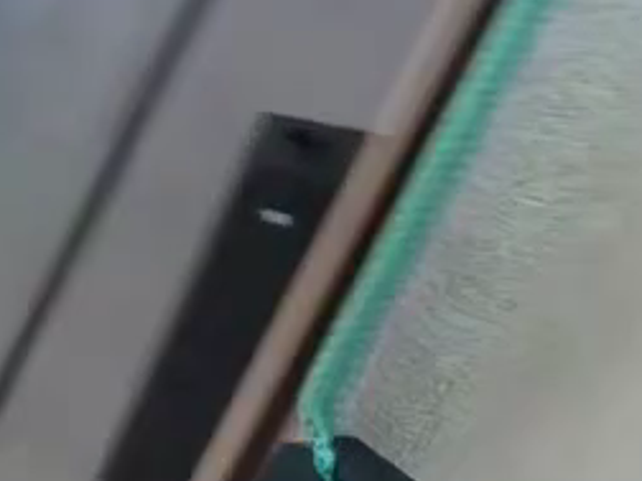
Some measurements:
**camera to the spot at pixel <75, 59> distance pls**
233 cm

**Tell me whether the spot at pixel <192, 141> is closer to the camera than the spot at pixel <248, 408>. Return a boolean.**
False

**Verify: the spot at pixel <212, 360> has smaller depth from the camera than the spot at pixel <118, 161>. Return a boolean.**
True

**Can you tell how far the spot at pixel <85, 459> is from the camera?**
173 cm

**Estimate, in the real 3D scene, the distance from the spot at pixel <192, 141> to the spot at pixel <85, 459>.**
77 cm

**Estimate how far from the lens the spot at pixel <115, 273> is.**
191 cm

